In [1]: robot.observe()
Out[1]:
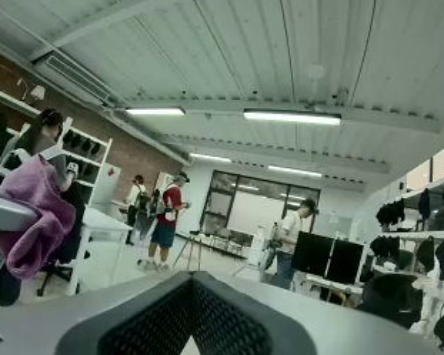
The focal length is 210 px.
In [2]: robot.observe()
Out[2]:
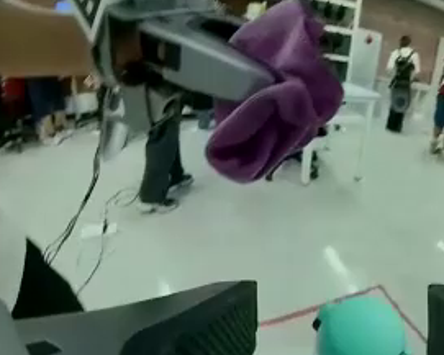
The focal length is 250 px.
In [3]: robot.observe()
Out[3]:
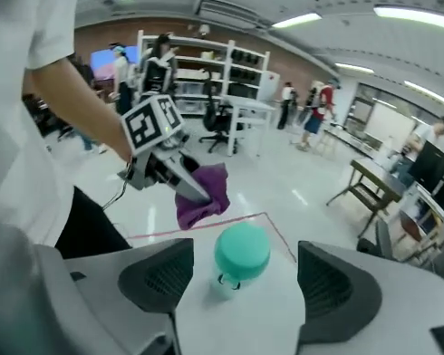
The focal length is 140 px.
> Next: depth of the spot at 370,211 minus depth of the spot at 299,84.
-2.53 meters.
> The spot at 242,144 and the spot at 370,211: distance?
2.41 meters.
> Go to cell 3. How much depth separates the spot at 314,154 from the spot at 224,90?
0.56 meters.
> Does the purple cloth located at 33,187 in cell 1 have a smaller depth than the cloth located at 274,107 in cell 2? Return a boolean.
False
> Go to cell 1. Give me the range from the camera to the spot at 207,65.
2.51 meters.
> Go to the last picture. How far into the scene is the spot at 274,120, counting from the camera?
4.03 meters.
